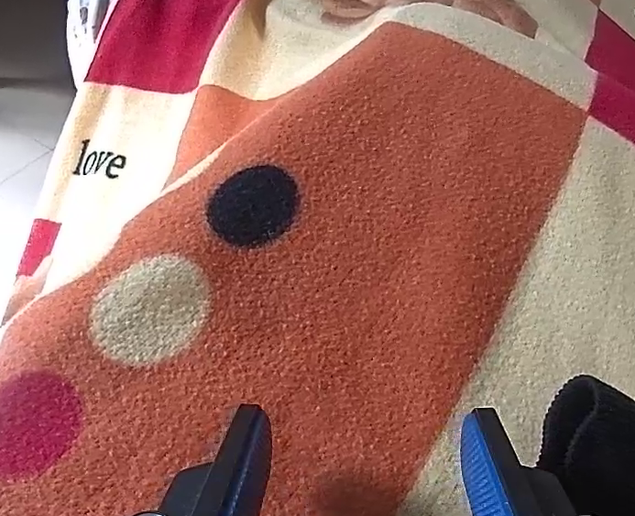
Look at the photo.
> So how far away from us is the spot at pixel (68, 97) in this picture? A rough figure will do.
114 centimeters.
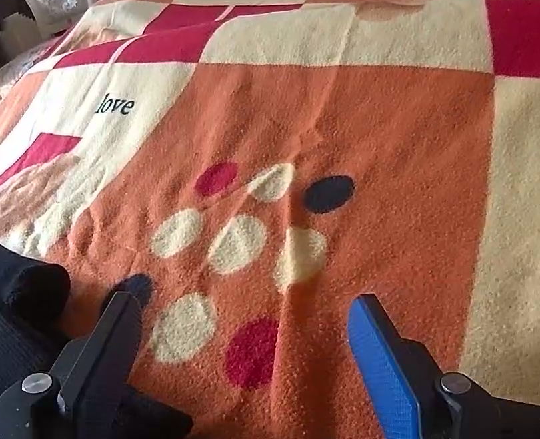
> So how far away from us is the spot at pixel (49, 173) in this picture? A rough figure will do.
33 centimeters.
